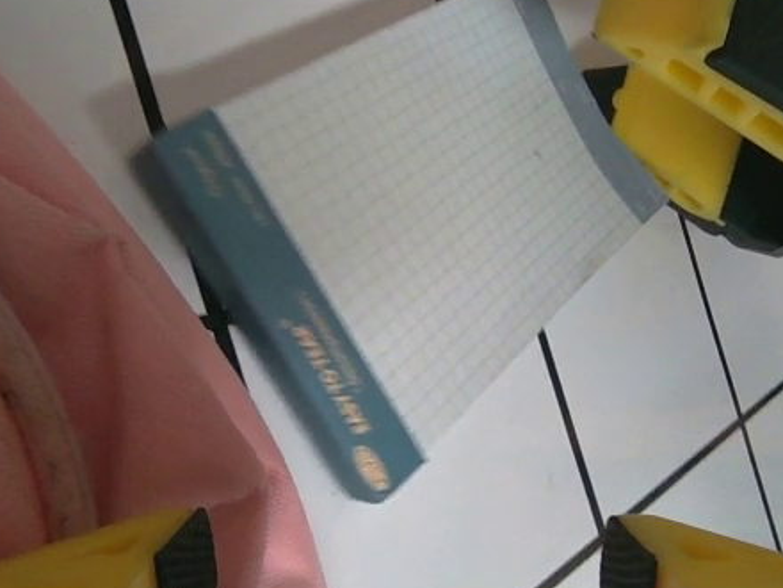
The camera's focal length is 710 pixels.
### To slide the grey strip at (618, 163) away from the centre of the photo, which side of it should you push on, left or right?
Left

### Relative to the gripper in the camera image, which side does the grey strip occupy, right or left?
Right

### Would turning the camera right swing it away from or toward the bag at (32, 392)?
Away from

